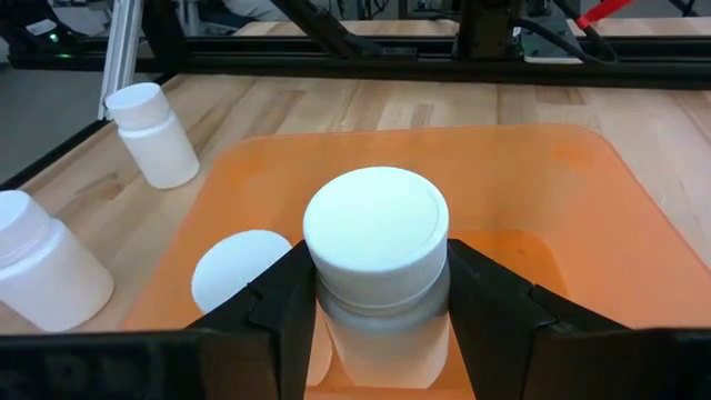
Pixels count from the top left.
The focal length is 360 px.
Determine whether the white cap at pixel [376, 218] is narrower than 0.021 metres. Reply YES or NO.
NO
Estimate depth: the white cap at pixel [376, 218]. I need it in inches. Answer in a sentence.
Measured from the camera, the white cap at pixel [376, 218] is 4.1 inches away.
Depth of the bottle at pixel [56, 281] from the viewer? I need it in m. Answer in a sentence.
The bottle at pixel [56, 281] sits 0.176 metres from the camera.
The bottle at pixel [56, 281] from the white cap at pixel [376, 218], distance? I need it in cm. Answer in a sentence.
Measured point to point, the bottle at pixel [56, 281] and the white cap at pixel [376, 218] are 17.2 centimetres apart.
